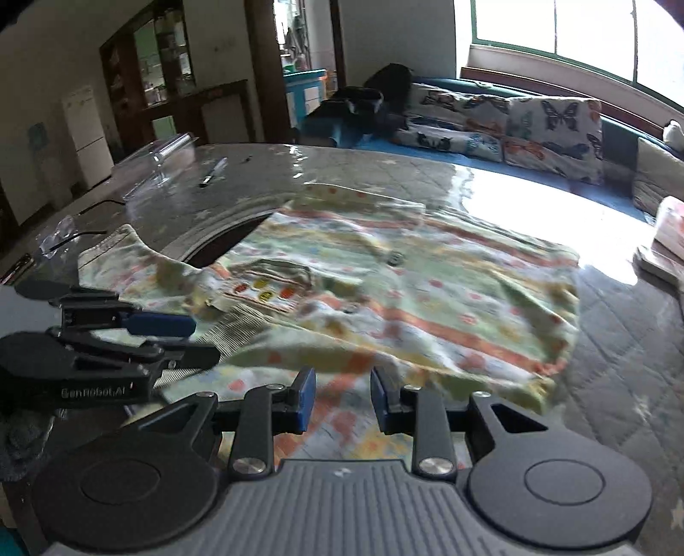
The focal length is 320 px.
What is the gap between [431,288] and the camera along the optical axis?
0.251 metres

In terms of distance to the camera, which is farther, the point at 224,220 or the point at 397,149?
the point at 397,149

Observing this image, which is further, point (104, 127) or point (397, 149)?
point (104, 127)

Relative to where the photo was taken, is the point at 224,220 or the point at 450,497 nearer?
the point at 450,497

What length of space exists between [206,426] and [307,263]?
0.228 m

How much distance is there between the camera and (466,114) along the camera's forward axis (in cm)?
144.1

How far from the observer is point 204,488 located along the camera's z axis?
1.84 inches

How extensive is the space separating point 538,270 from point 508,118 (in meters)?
1.593

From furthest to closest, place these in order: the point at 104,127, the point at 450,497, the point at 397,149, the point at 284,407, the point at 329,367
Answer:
the point at 104,127 > the point at 397,149 > the point at 329,367 > the point at 284,407 > the point at 450,497

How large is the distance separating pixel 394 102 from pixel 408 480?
77.12 inches

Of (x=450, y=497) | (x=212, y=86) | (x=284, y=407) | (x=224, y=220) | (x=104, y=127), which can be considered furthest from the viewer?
(x=104, y=127)

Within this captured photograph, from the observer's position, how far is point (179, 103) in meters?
2.049

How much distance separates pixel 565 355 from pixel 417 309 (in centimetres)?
11.5

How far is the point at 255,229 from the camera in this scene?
34.6 cm

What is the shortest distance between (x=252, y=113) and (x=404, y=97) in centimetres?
148.8

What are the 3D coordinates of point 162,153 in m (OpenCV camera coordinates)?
(-0.332, -0.264, 0.476)

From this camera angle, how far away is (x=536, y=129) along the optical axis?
1.280 m

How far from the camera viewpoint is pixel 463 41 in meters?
1.522

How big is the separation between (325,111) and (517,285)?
4.772ft

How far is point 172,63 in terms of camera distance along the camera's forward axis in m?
2.402

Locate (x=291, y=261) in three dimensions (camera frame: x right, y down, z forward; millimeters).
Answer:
(-47, -33, 294)

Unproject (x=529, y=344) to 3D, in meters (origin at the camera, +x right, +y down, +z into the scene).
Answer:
(0.133, 0.034, 0.196)

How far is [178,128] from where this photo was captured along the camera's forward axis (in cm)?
259.4
